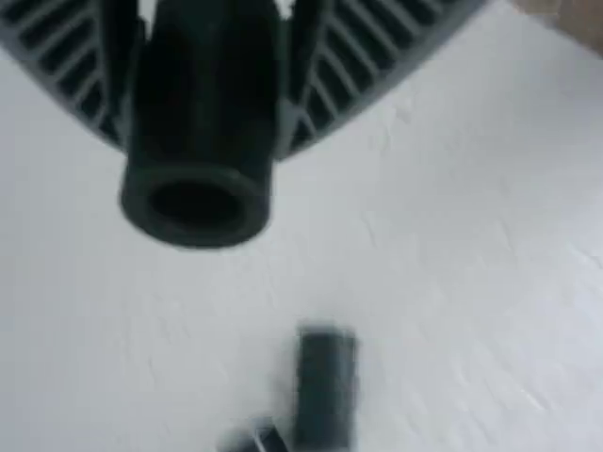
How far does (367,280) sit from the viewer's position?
0.284m

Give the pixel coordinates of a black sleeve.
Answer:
(203,104)

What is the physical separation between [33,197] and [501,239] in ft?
0.983

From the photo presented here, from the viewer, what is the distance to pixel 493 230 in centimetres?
28.5

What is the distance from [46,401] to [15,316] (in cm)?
5.9

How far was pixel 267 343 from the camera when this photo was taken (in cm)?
28.4

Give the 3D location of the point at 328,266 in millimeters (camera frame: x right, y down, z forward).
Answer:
(21, 31, 281)

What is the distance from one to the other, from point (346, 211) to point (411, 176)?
48 millimetres

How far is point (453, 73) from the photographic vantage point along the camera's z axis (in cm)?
27.1

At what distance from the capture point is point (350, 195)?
0.910 feet

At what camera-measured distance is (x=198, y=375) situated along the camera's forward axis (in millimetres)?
282

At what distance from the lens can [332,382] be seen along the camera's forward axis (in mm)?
274

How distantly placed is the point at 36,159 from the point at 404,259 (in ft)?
0.784

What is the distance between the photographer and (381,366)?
29.1 centimetres

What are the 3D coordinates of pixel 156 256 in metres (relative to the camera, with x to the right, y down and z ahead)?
(-0.088, 0.024, 0.272)
